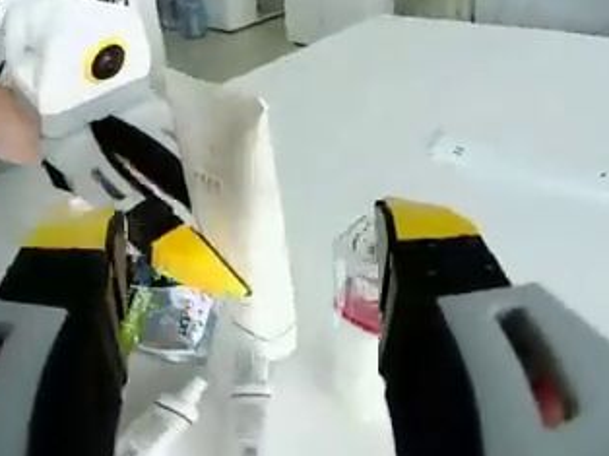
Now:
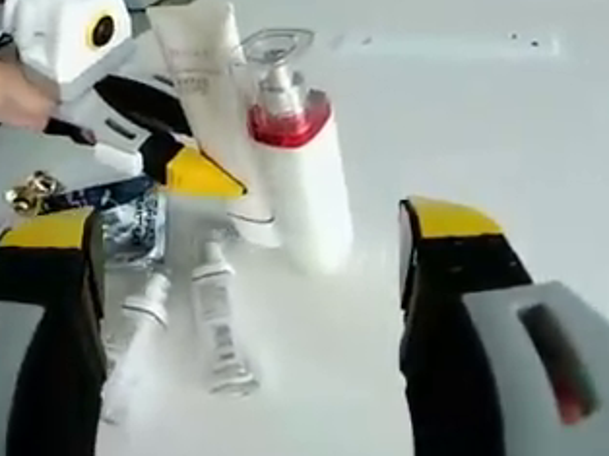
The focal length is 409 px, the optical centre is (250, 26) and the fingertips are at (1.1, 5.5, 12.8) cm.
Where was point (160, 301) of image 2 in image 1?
[193, 404]
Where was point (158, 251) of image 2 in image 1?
[201, 349]
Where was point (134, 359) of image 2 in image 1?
out of view
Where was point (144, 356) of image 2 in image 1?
[168, 455]
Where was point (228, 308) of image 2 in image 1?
[261, 431]
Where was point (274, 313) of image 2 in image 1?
[307, 443]
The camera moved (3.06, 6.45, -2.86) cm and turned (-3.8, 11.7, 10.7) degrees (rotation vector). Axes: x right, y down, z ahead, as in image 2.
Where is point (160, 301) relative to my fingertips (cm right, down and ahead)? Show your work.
Same point in image 1: (193, 404)
Lens distortion: too large to triangulate
Depth ≈ 21.8 cm
Right of the camera ≈ -5.9 cm
Down from the camera ≈ 18.0 cm
Offset = (right, down, depth) − fingertips = (-5.9, 18.0, 21.8) − (1.1, 5.5, 12.8) = (-7.0, 12.5, 9.0) cm
Would the fingertips close on that exact spot? no
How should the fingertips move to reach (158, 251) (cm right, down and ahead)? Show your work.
Same point in image 1: (201, 349)
Lens distortion: too large to triangulate
Depth ≈ 28.4 cm
Right of the camera ≈ -7.4 cm
Down from the camera ≈ 17.9 cm
Offset = (right, down, depth) − fingertips = (-7.4, 17.9, 28.4) − (1.1, 5.5, 12.8) = (-8.5, 12.4, 15.6) cm
Would the fingertips close on that exact spot? no
